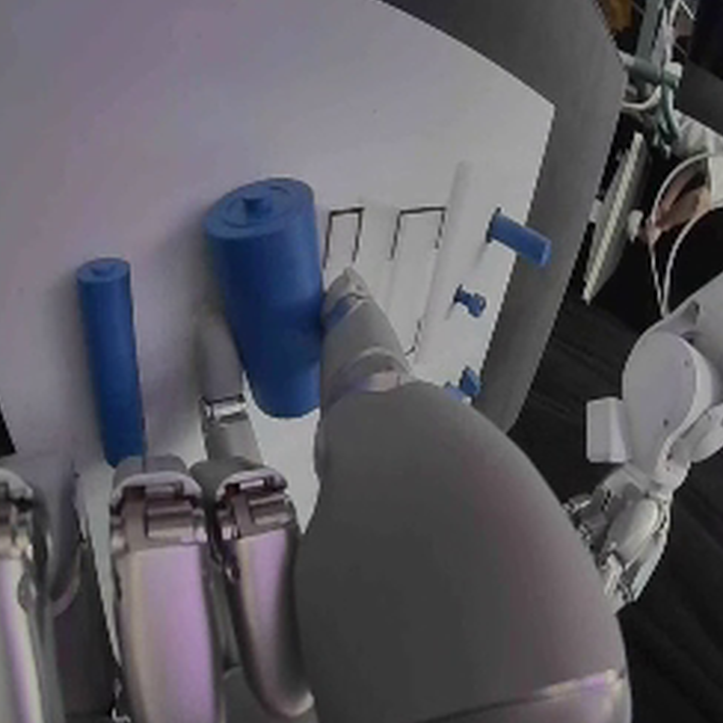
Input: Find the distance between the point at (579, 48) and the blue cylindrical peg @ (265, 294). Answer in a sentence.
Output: From the point at (579, 48) to the blue cylindrical peg @ (265, 294) it is 40.1 cm.
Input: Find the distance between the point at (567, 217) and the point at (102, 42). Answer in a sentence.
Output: From the point at (567, 217) to the point at (102, 42) it is 55.7 cm.
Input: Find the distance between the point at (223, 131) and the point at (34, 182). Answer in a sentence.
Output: From the point at (223, 131) to the point at (34, 182) it is 5.6 cm.
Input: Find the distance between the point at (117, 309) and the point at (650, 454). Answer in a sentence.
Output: From the point at (117, 309) to the point at (650, 454) it is 37.9 cm.
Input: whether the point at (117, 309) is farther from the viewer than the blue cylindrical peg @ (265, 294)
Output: no
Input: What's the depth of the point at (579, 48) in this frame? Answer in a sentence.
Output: The camera sees the point at (579, 48) at a depth of 32.4 cm.
